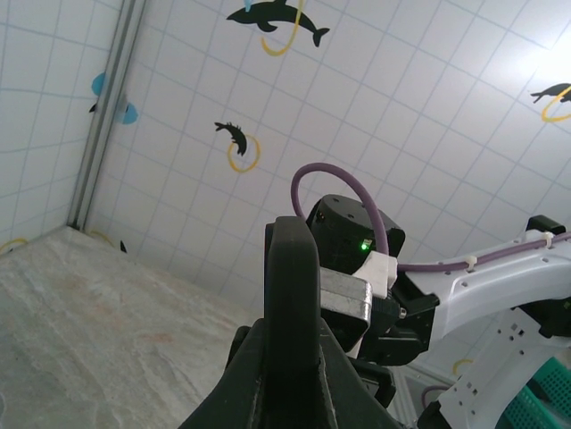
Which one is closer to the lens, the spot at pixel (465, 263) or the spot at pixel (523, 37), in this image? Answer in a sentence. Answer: The spot at pixel (465, 263) is nearer the lens.
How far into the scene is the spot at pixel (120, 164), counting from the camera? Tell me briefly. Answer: Maybe 0.760 m.
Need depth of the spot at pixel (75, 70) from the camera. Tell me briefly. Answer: Approximately 0.595 m.
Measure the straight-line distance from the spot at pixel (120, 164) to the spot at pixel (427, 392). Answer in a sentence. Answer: It's about 0.852 m.
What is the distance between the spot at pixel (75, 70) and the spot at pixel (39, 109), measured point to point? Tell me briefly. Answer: Looks like 0.094 m.
